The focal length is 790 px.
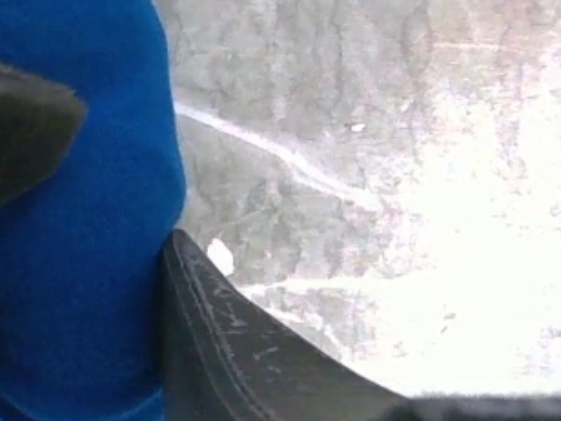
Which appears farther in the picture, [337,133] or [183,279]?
[337,133]

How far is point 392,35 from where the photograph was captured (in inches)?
6.08

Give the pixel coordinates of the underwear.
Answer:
(53, 73)

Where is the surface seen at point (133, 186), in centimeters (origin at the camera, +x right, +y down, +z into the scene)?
(-2.3, -0.4, 12.1)

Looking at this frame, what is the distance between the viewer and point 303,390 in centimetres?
7.6

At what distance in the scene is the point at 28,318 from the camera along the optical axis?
11.8 cm

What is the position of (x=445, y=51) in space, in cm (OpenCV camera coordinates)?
(3.0, -3.0, 15.6)

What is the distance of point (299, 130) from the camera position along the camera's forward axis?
158 millimetres

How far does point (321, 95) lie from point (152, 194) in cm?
4.8

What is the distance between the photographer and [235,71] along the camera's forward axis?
0.502 ft

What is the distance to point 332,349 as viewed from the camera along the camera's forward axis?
172mm

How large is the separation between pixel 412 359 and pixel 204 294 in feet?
0.26

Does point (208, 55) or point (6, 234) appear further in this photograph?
point (208, 55)

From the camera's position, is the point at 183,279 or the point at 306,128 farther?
the point at 306,128

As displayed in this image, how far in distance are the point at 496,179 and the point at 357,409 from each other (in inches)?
4.00

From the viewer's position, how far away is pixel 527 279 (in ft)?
0.56

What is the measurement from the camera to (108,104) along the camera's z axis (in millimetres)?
116

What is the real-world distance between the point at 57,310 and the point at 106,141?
27 mm
